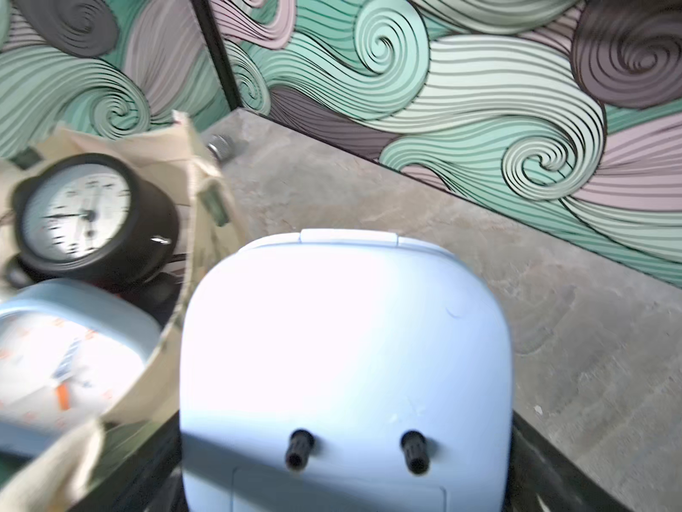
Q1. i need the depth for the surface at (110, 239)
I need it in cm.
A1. 18.9

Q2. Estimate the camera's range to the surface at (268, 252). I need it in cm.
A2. 7.9

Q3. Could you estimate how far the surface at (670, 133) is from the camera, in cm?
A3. 33.2

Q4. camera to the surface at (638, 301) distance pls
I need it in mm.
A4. 404

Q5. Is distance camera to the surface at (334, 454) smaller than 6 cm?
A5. Nope.

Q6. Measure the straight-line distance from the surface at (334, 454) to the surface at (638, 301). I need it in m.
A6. 0.527

